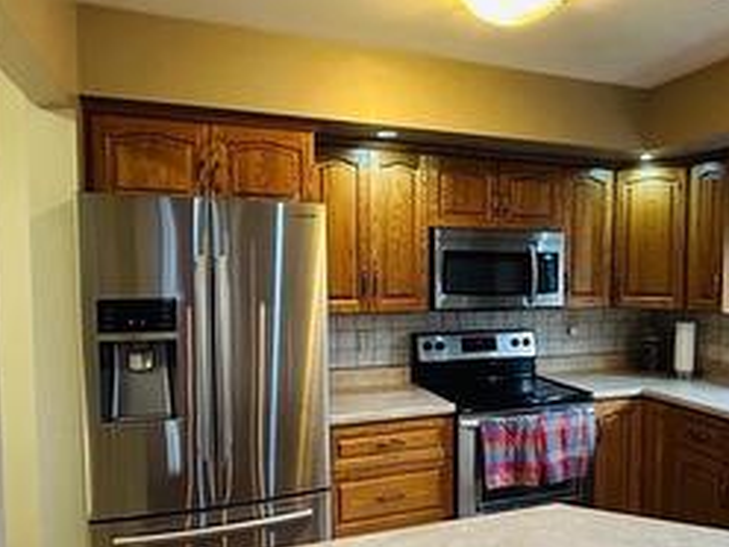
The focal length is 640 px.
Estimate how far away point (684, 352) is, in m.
3.723
